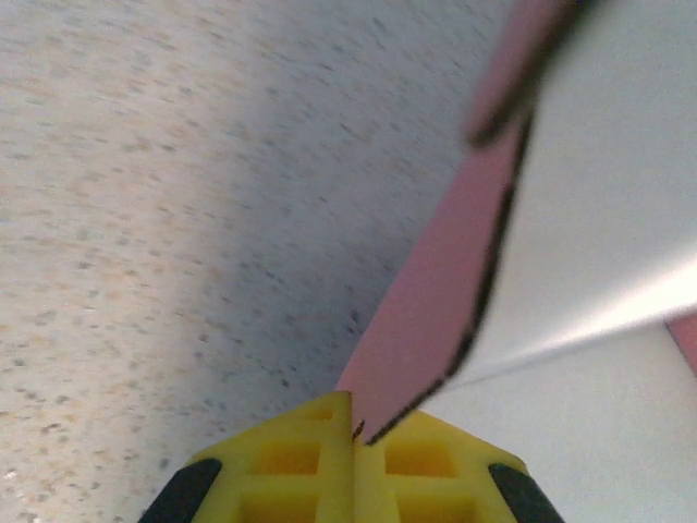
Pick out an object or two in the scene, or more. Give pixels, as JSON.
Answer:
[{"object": "paper box", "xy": [436, 316]}]

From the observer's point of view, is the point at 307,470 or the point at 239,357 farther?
the point at 239,357

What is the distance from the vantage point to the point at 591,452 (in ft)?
0.642

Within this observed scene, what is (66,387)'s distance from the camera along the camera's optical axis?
0.508 ft

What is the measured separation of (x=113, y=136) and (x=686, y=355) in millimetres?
290

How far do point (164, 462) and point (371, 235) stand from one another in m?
0.125

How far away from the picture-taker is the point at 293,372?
179mm

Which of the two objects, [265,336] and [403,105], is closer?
[265,336]

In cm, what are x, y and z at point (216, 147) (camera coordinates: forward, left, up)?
(17.8, 5.6, 4.8)

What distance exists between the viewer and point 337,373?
0.603 ft

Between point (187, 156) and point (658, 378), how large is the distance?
24.8cm

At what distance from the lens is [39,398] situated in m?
0.152

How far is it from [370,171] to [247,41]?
7.9 centimetres

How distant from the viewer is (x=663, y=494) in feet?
0.650

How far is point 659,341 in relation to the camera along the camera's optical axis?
21.8cm

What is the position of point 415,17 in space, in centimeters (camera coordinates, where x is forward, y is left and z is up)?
(21.3, -3.4, 12.3)

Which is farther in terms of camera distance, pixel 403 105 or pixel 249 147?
pixel 403 105

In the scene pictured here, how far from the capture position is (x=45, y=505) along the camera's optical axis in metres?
0.149
